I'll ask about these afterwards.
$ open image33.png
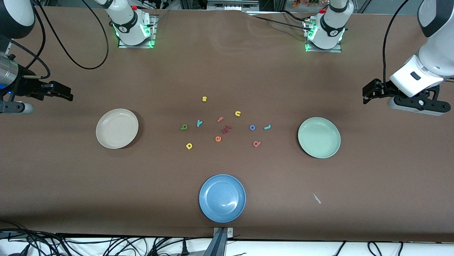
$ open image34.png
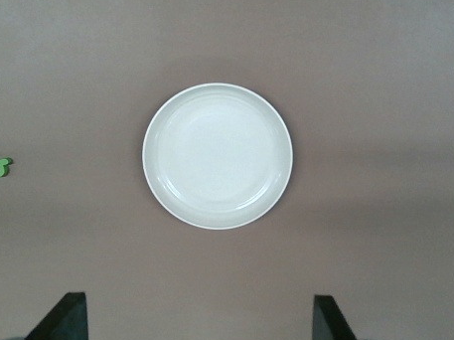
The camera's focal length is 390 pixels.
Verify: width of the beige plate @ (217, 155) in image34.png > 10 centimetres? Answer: yes
